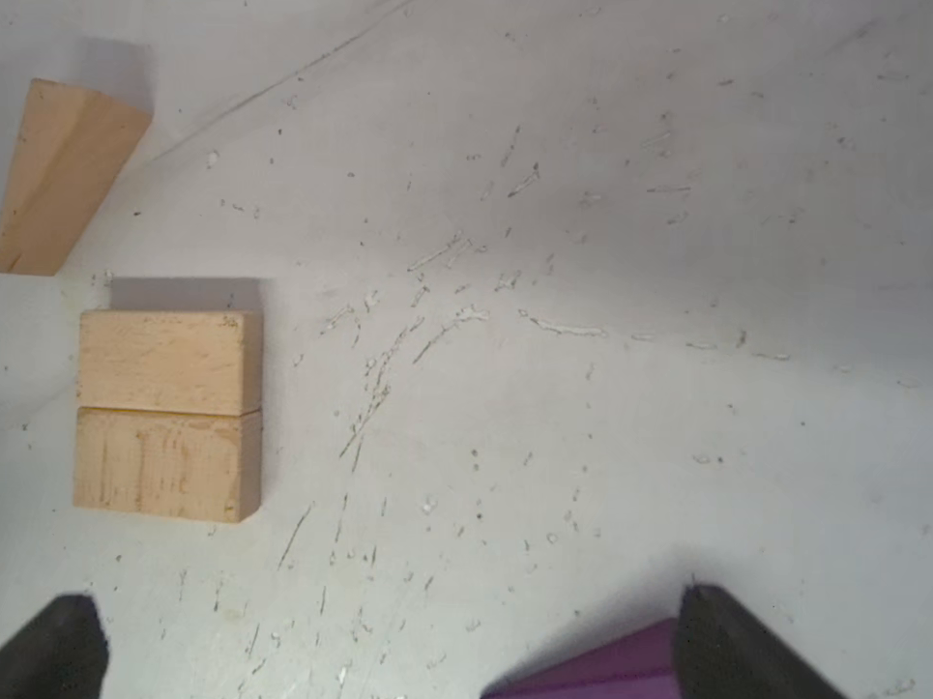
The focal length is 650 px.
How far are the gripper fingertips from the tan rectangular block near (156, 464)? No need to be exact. Around 13 centimetres, I'd say.
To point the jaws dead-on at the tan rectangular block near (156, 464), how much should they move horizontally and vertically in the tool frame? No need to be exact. Move the gripper 7 centimetres to the left and 6 centimetres down.
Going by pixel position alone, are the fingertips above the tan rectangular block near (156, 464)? No.
